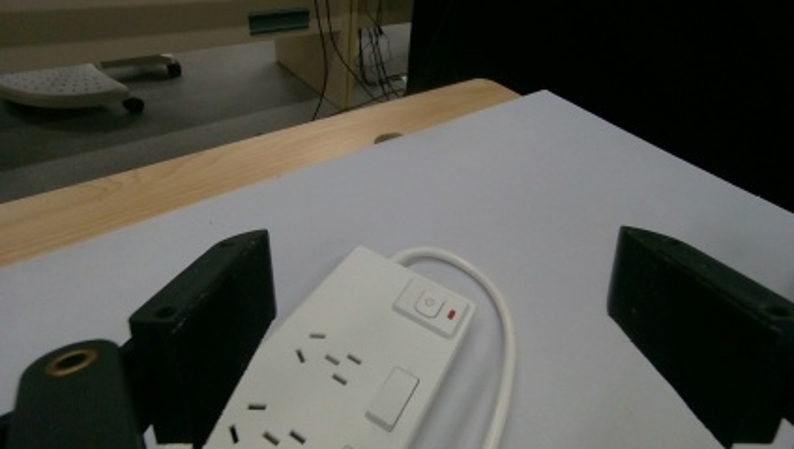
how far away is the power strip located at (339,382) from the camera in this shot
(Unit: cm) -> ~19.4 centimeters
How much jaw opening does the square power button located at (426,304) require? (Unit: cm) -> ~3.6 centimeters
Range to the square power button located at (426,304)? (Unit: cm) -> ~23.2 centimeters
